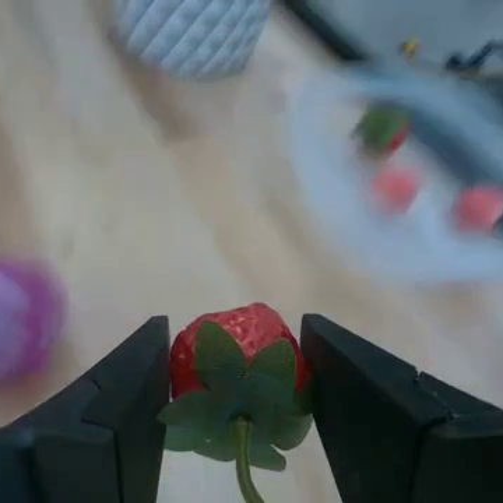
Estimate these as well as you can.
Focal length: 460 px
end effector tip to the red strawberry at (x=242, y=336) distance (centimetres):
1.2
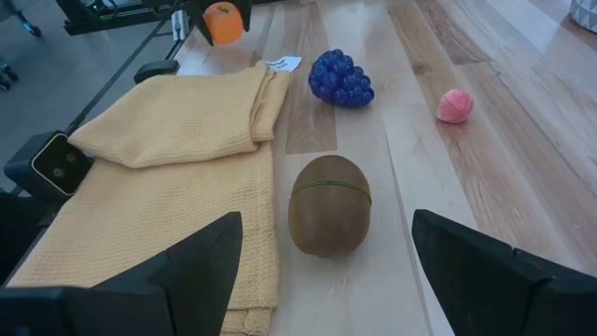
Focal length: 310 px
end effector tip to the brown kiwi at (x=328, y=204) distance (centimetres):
6.4
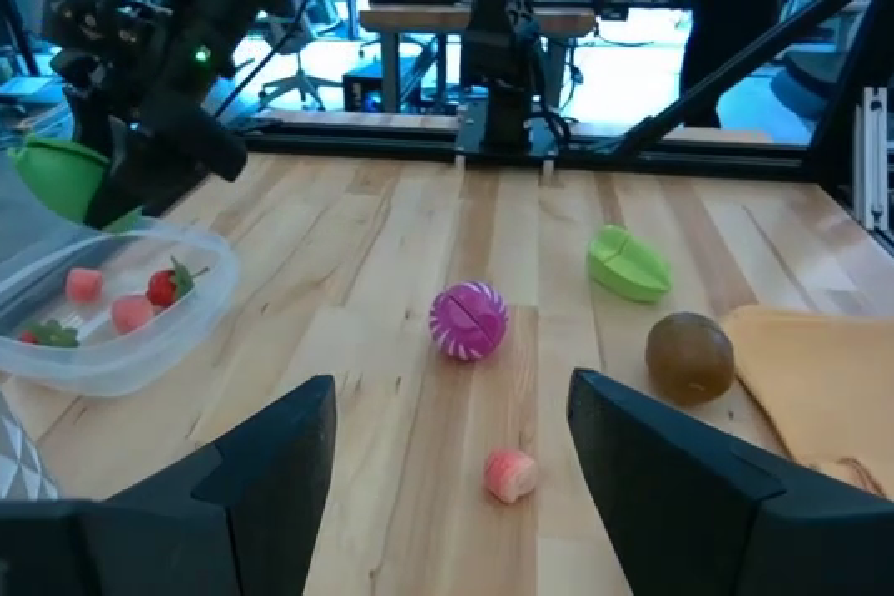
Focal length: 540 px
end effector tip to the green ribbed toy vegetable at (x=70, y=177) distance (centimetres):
33.7
